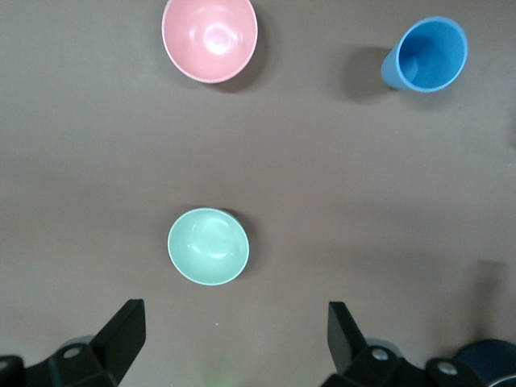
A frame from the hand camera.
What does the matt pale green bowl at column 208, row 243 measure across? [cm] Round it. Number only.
14

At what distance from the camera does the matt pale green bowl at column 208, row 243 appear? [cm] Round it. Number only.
56

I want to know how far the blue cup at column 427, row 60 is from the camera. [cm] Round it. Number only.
44

